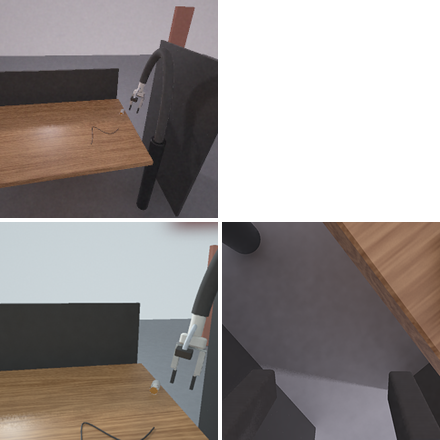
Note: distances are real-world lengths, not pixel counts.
The direct distance between point [362, 378] and point [339, 306] works out to 0.241 m.
In the comparison between point [339, 306] and point [382, 226], the closer to the camera is point [382, 226].
In camera coordinates, point [338, 261] has a depth of 0.743 m.
Measured from the camera, point [382, 377] is 0.779 m away.
